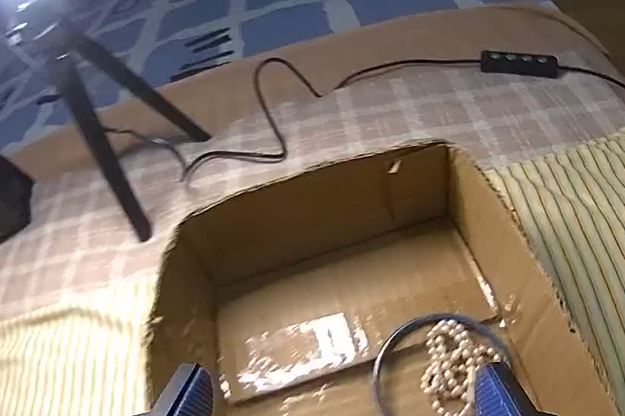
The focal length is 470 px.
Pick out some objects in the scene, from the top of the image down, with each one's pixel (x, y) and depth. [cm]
- black tripod: [61, 46], 26.8 cm
- black inline remote: [539, 65], 35.8 cm

